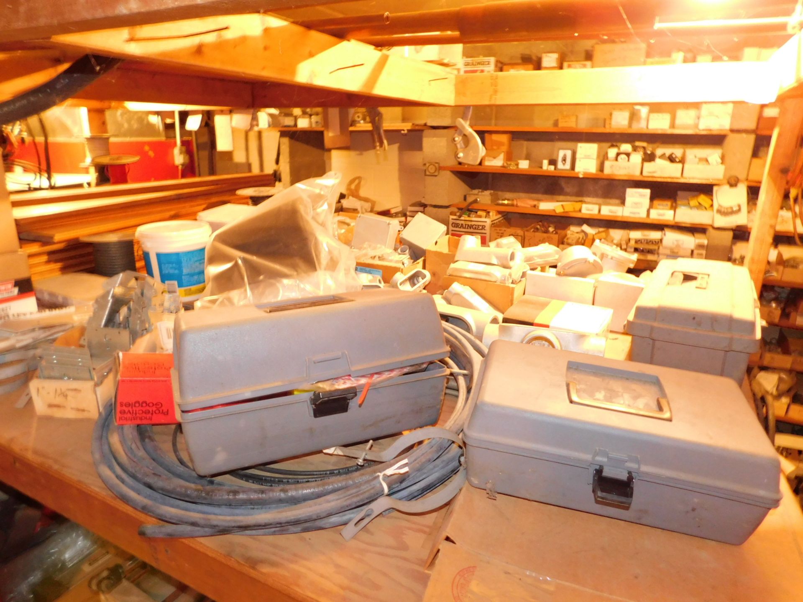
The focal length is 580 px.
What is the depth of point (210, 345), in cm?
68.9
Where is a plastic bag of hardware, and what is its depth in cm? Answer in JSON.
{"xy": [280, 251], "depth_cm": 118.8}
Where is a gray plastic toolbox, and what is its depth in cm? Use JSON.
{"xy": [621, 441], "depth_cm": 63.7}
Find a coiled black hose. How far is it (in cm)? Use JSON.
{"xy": [279, 486], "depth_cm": 72.0}
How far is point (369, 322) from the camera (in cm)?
76.4
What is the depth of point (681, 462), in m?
0.626
